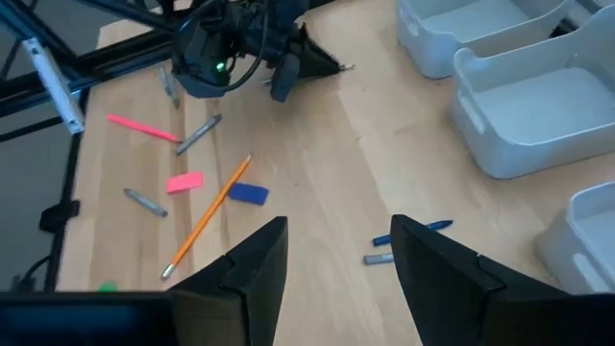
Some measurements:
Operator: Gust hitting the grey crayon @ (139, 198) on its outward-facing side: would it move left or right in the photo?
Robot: right
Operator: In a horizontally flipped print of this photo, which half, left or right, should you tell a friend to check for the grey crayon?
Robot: right
